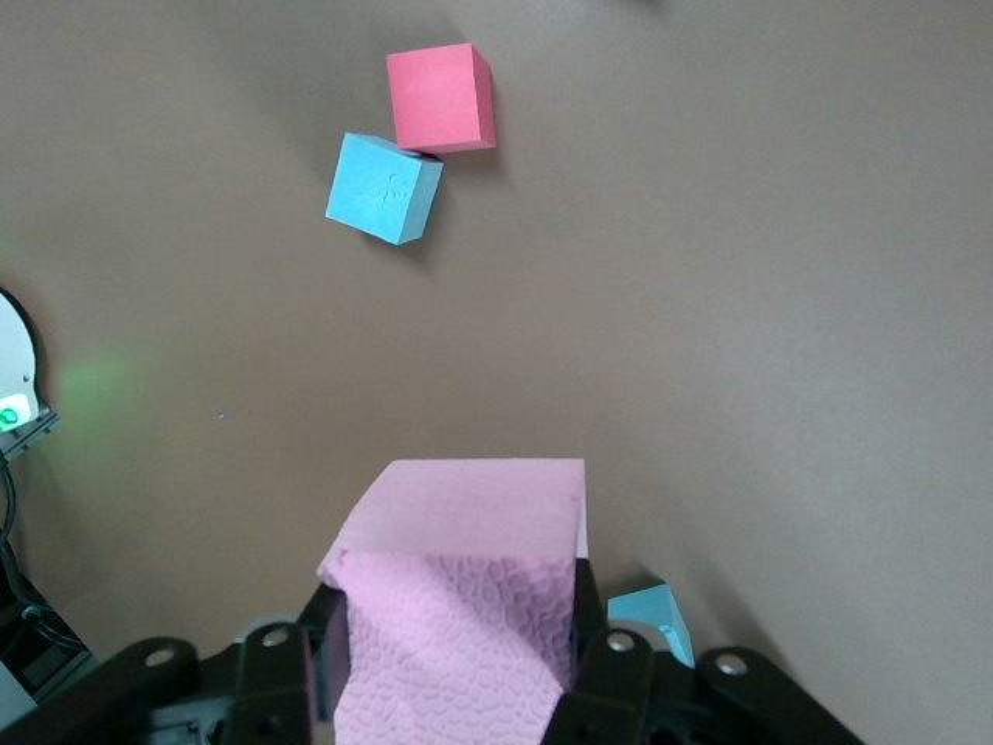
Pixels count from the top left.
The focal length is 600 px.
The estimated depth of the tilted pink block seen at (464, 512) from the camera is 15.0 cm.
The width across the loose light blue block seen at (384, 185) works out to 7.6 cm.
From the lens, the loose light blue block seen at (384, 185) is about 42.6 cm away.
